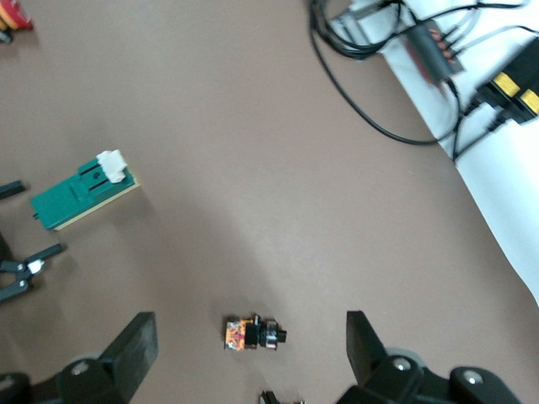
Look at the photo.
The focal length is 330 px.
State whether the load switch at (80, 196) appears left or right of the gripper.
left
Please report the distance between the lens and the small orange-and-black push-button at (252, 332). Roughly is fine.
404 mm
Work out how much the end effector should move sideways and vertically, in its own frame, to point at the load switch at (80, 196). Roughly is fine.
left by 223 mm; up by 40 mm
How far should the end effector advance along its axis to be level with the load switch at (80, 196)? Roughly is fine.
244 mm
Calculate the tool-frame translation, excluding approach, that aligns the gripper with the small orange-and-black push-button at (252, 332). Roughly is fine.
left by 11 mm; down by 129 mm
